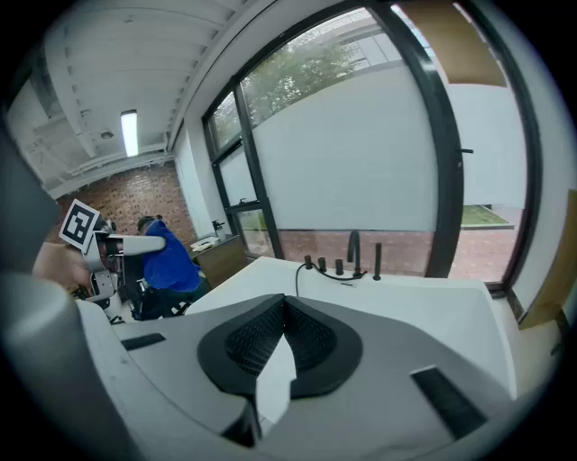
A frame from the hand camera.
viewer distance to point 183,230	95.2 inches
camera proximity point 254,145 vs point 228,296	point 228,296
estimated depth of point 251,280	37.3 inches
